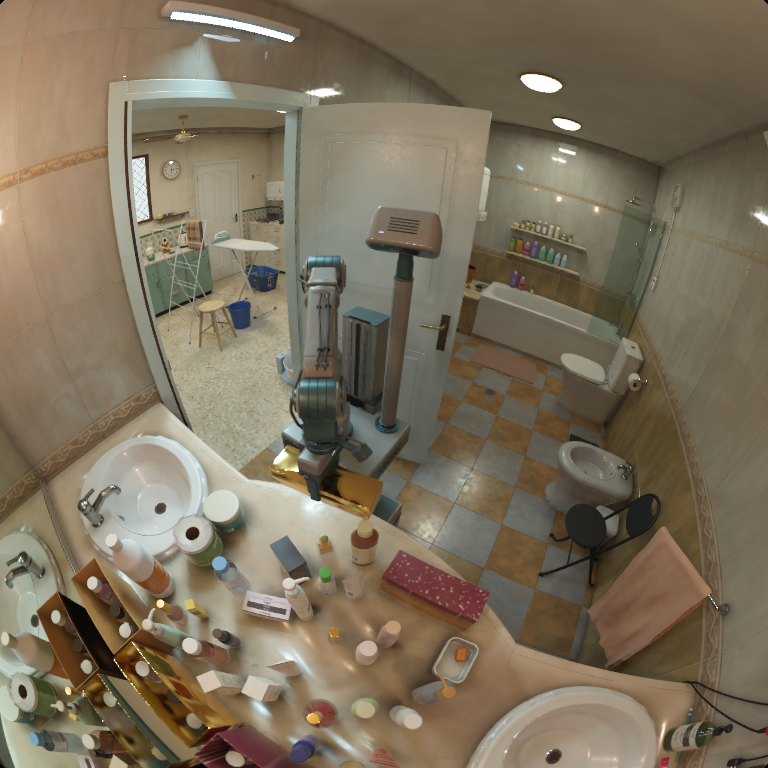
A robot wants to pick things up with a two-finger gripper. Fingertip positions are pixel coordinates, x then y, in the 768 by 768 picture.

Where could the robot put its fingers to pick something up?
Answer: [[401, 730], [418, 709]]

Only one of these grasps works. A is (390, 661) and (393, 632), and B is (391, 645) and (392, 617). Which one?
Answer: B

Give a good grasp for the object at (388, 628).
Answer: [[382, 621], [399, 641]]

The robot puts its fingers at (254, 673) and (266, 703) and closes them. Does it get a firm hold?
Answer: Yes

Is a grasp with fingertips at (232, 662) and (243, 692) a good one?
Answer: No

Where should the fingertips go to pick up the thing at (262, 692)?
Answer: [[251, 703], [267, 675]]

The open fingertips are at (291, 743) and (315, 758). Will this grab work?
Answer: Yes

